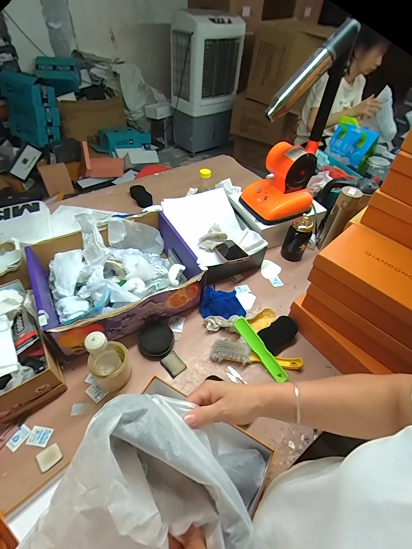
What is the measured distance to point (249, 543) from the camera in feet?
0.996

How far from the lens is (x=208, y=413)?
36.9 centimetres

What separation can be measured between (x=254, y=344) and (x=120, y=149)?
7.802 feet

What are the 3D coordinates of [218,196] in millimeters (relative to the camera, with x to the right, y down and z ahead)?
(45, -284, 1020)

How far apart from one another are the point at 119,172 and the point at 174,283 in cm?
195.6

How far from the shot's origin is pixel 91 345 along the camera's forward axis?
543 millimetres

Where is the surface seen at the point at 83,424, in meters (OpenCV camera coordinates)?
(-0.269, 0.328, 0.611)

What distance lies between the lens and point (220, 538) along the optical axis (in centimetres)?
29.4

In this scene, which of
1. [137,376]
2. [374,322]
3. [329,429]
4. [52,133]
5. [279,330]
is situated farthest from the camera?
[52,133]

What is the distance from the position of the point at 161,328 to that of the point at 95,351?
0.227 metres

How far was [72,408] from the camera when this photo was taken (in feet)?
2.071

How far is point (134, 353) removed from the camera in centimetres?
72.1

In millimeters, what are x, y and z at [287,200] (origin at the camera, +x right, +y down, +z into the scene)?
(283, -257, 971)

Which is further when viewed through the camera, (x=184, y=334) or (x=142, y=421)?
(x=184, y=334)

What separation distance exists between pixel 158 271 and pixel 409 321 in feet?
2.099

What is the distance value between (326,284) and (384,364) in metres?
0.220

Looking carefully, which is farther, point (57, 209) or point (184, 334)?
point (57, 209)

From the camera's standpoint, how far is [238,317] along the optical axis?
0.777 metres

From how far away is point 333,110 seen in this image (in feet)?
6.300

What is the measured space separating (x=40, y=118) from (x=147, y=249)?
203.3 centimetres

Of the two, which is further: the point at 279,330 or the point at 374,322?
the point at 279,330

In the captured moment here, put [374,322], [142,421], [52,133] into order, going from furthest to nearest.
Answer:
[52,133] > [374,322] > [142,421]

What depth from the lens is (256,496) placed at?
0.509 metres
